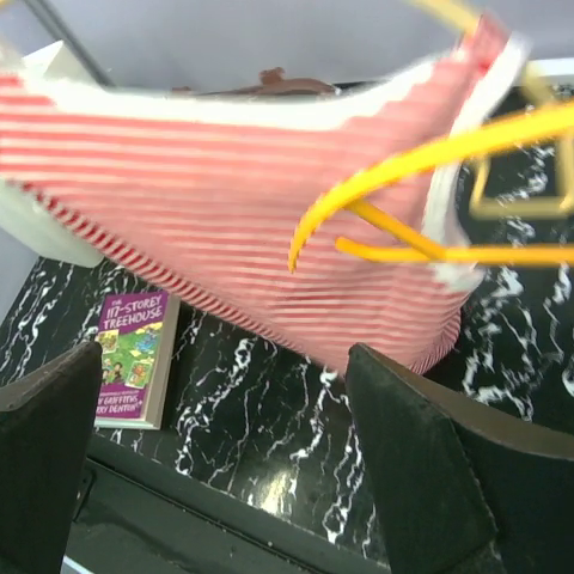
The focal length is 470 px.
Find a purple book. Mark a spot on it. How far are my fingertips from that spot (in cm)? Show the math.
Where the fingertips would meet: pixel (219, 353), depth: about 14.9 cm
Purple book: pixel (139, 322), depth: about 71.7 cm
Ahead = object depth - fingertip depth = 71.7 - 14.9 = 56.8 cm
Right of the fingertips: about -12.9 cm
Down from the fingertips: about 2.7 cm
Total distance = sqrt(ahead^2 + right^2 + down^2) = sqrt(56.8^2 + (-12.9)^2 + 2.7^2) = 58.3 cm
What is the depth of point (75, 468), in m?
0.124
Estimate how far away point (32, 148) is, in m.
0.265
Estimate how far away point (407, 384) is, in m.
0.103
